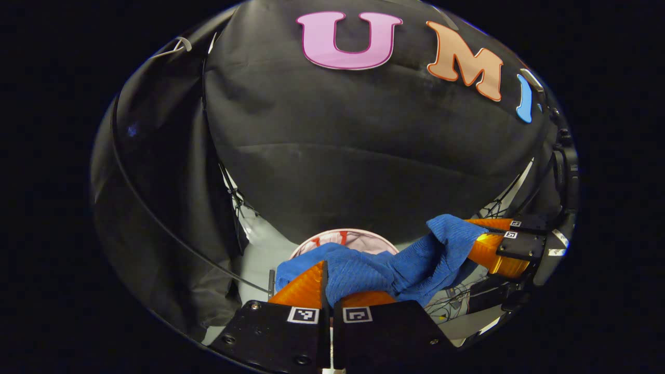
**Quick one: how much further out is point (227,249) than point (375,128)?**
It's 16.4 centimetres farther away.

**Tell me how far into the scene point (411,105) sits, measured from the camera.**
38.2 centimetres, roughly.

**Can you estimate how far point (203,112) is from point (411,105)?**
About 66.9 centimetres.

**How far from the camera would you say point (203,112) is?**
I'd estimate 38.2 centimetres.

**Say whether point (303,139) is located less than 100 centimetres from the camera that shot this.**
yes

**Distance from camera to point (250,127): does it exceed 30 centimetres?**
yes

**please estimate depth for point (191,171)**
Around 38.2 centimetres.

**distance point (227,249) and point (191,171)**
roughly 43.6 centimetres

